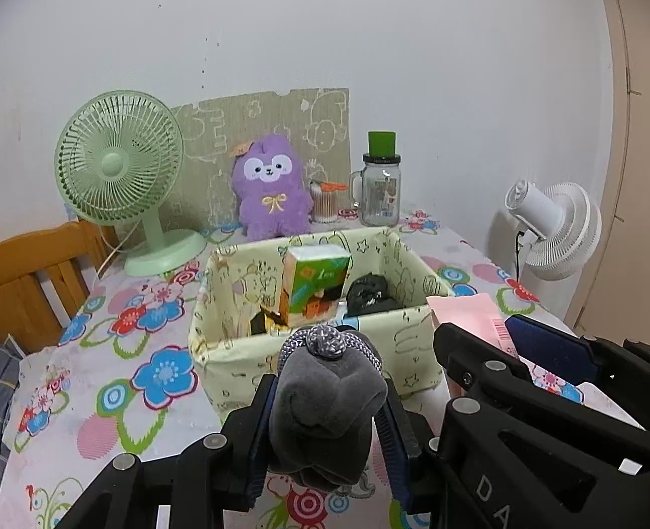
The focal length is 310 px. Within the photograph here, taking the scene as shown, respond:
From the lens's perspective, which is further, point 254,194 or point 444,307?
point 254,194

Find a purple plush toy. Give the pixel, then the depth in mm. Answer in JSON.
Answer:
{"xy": [271, 189], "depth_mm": 546}

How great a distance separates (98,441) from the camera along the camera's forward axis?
201 millimetres

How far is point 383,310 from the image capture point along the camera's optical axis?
0.254 meters

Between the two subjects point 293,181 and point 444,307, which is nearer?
point 444,307

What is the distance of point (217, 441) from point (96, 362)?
1.168 feet

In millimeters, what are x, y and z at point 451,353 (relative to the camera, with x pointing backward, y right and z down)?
(-107, 48, 33)

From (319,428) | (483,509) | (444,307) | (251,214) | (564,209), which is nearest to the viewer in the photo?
(483,509)

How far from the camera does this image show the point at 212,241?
1.959 feet

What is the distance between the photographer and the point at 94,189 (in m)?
0.359

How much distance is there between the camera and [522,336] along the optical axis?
4.93 inches

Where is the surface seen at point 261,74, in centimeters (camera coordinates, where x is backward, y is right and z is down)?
(-54.8, -12.9, -39.8)

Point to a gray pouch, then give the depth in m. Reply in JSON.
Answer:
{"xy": [327, 415], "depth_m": 0.075}

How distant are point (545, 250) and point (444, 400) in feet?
2.139

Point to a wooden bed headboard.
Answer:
[15, 284]

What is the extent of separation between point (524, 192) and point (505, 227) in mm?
241

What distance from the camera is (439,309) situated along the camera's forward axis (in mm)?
145

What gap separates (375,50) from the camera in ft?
1.853

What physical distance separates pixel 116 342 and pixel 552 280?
946 mm

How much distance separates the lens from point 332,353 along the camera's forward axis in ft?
0.299
